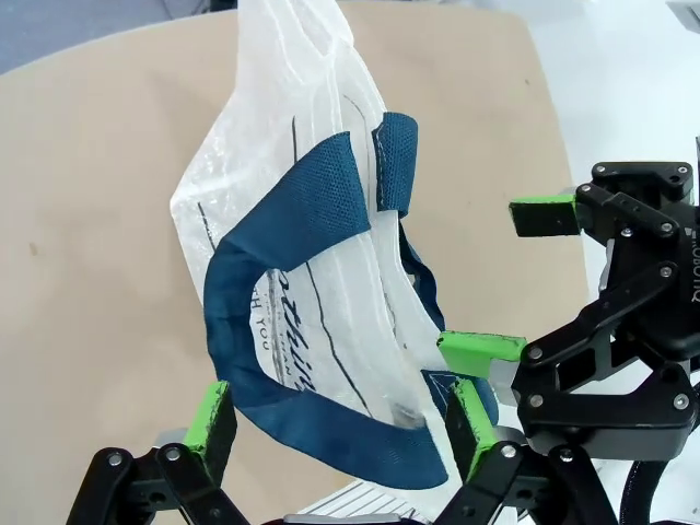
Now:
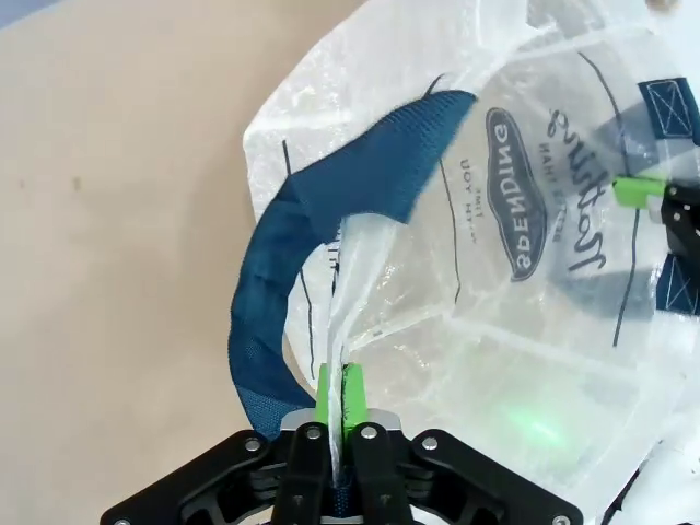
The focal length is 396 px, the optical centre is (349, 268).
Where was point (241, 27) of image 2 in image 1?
[173, 85]
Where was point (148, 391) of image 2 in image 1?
[110, 427]
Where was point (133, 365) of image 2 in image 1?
[95, 404]
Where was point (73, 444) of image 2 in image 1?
[48, 478]
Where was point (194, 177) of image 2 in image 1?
[136, 232]
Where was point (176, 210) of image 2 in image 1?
[122, 263]
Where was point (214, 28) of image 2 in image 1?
[149, 88]
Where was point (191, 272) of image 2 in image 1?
[140, 319]
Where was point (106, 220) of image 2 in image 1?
[61, 274]
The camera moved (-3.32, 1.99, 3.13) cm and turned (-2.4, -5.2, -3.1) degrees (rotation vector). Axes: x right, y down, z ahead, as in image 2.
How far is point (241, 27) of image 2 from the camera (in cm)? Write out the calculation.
Match in image 1: (173, 85)
Lens distortion: too large to triangulate
Estimated depth ≈ 31.7 cm
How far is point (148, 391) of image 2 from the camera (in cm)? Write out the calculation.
Match in image 1: (110, 427)
Lens distortion: too large to triangulate
Estimated depth ≈ 32.9 cm
